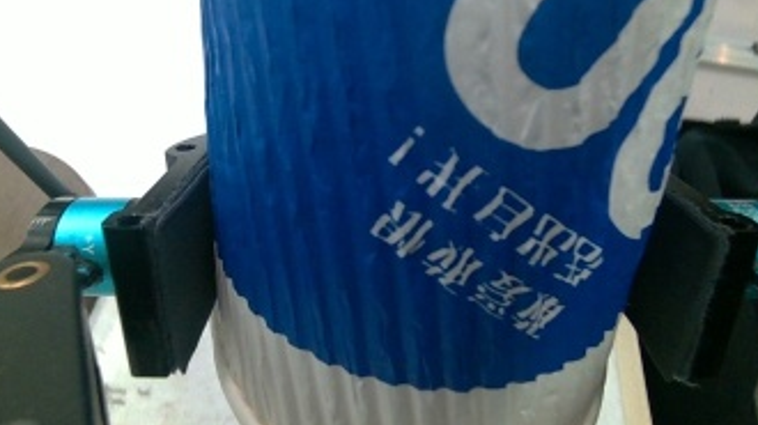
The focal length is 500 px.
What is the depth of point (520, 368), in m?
0.065
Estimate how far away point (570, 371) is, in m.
0.068
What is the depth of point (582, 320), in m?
0.065
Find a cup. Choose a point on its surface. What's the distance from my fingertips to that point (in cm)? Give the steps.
Where the fingertips would meet: at (403, 189), depth ~ 11.4 cm
Cup: at (426, 132), depth ~ 5.2 cm
Forward = object depth - fingertip depth = 5.2 - 11.4 = -6.2 cm
Right of the fingertips ~ -0.3 cm
Down from the fingertips ~ -1.0 cm
Distance = sqrt(forward**2 + right**2 + down**2) = sqrt((-6.2)**2 + (-0.3)**2 + (-1.0)**2) = 6.3 cm
